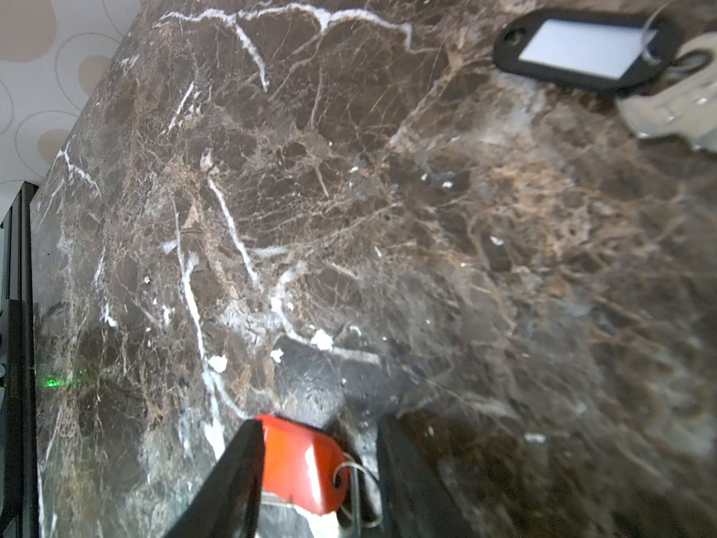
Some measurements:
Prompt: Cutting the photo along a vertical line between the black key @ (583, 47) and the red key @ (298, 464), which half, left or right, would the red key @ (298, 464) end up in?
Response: left

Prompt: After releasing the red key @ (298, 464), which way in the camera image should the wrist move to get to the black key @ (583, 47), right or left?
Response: right

